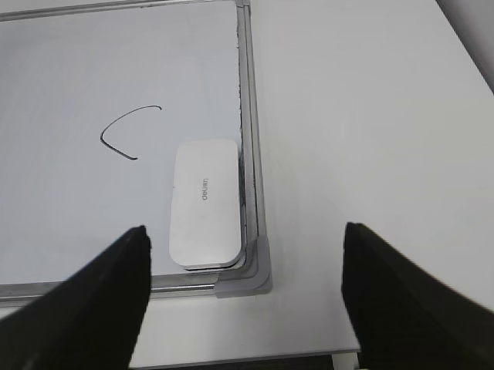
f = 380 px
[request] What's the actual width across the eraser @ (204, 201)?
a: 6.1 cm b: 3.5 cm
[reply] a
